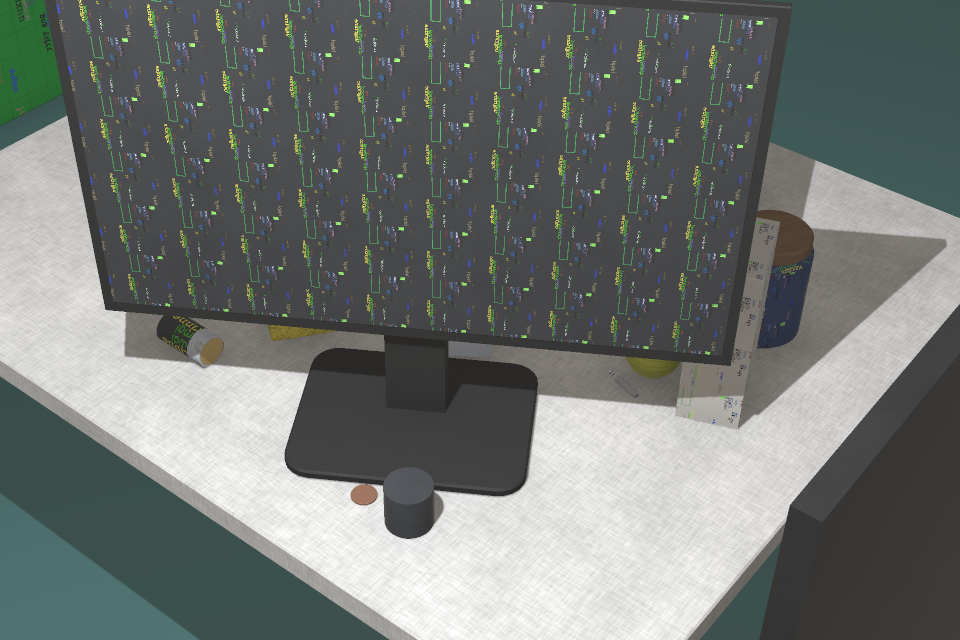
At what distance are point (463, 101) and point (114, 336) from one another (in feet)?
1.677

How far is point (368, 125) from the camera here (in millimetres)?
1141

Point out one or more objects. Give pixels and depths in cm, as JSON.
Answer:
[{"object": "cylinder", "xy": [408, 502], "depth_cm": 121.7}, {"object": "plug", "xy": [624, 384], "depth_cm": 138.7}]

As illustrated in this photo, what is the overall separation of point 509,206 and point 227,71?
0.812 ft

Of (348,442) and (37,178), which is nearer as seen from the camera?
(348,442)

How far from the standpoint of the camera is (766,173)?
1.676 metres

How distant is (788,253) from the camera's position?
1363 millimetres

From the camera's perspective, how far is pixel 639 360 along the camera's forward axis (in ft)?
4.508

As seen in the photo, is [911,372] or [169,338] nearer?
[911,372]

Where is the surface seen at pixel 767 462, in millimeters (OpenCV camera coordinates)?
(263, 130, 1321)

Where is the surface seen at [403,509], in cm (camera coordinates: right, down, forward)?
(-6.5, 16.0, 122.0)

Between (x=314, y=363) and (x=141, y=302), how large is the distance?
0.615 ft

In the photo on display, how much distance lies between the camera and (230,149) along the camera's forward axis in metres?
1.172

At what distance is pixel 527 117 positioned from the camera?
1.119 meters

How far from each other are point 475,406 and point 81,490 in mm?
980

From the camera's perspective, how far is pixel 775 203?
1631 mm

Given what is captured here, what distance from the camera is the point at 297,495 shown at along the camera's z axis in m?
1.280

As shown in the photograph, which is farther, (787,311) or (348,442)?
(787,311)
